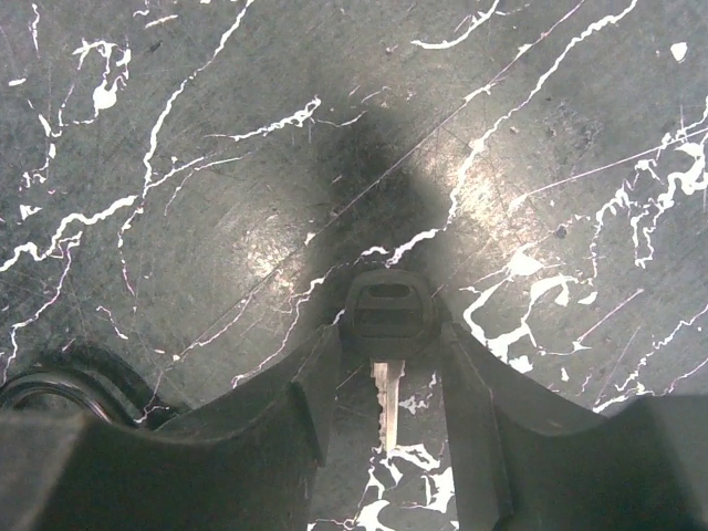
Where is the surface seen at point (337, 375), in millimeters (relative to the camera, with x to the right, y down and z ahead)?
(-5, 34, 147)

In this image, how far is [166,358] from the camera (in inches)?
6.27

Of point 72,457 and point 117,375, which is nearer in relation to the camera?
point 72,457

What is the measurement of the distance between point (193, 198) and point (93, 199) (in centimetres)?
2.9

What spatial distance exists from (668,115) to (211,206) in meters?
0.137

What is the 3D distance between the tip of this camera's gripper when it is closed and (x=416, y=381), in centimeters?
2.1

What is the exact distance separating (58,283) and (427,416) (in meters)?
0.124

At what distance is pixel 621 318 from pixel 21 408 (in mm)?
191

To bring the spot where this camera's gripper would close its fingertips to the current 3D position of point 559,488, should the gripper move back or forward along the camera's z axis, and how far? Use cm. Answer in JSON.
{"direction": "back", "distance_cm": 9.9}

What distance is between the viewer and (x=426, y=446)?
0.162m

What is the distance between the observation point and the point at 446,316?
0.493 ft

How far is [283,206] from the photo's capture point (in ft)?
0.476

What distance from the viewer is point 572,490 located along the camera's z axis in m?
0.046

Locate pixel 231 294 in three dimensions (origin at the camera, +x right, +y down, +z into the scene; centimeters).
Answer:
(-3.8, 0.9, 15.3)

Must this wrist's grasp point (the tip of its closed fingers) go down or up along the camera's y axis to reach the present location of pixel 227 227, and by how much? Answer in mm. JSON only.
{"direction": "up", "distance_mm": 32}

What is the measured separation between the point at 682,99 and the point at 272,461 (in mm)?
145

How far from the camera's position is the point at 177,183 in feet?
0.478

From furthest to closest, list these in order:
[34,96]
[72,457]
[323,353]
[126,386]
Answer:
[126,386] > [34,96] > [323,353] > [72,457]

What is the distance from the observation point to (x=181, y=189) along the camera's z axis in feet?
0.479

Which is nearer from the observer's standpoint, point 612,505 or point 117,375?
point 612,505

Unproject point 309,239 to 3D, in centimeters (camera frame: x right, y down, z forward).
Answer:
(-1.3, -0.8, 14.7)

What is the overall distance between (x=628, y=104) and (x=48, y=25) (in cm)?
16.3

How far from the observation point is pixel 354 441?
163mm

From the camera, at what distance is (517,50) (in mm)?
131

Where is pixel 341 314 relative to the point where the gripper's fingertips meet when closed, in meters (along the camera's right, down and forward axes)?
(-0.015, -0.005, 0.004)

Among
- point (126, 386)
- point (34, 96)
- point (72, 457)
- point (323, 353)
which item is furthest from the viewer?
point (126, 386)

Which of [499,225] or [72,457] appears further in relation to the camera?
[499,225]
